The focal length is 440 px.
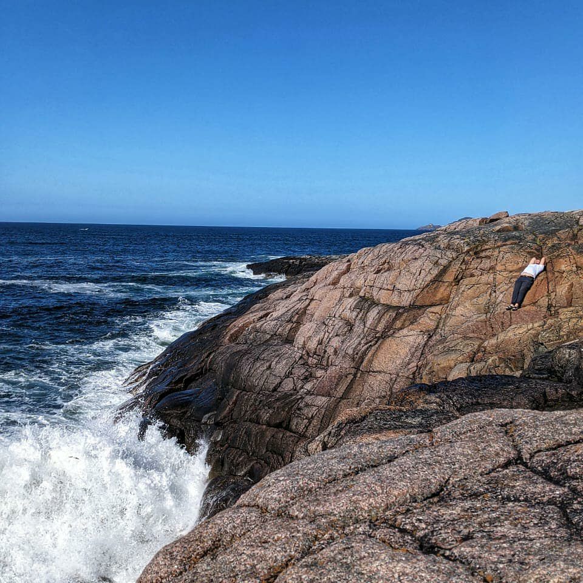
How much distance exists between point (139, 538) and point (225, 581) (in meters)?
8.01

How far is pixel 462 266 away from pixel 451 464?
11869 mm

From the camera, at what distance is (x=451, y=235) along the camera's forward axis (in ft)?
65.8

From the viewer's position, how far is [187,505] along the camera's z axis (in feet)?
47.6

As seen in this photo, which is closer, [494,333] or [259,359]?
[494,333]

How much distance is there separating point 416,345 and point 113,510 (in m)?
11.9

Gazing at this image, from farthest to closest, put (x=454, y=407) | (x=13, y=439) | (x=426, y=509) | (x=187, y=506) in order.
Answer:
1. (x=13, y=439)
2. (x=187, y=506)
3. (x=454, y=407)
4. (x=426, y=509)

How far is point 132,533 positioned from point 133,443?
195 inches

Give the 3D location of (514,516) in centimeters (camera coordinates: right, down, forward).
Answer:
(339, 342, 669)

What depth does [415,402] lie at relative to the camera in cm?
1215

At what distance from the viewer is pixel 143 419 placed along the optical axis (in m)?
19.3

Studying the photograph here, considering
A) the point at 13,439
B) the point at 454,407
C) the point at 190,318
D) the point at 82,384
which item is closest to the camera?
the point at 454,407

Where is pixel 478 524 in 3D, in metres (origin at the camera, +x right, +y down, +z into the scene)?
(2.83, 3.51, 6.64)

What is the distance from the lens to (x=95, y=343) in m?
30.5

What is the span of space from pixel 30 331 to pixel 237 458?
24.2 meters

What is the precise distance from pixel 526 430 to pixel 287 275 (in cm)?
5210

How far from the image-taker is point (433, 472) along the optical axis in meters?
7.98

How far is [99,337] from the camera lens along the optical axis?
105 feet

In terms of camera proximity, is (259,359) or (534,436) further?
(259,359)

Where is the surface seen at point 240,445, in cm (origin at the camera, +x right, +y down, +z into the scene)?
(-190, 571, 1633)

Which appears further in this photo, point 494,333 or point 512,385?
point 494,333

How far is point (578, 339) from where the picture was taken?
13.7m

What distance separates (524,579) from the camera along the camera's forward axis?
5.54 metres
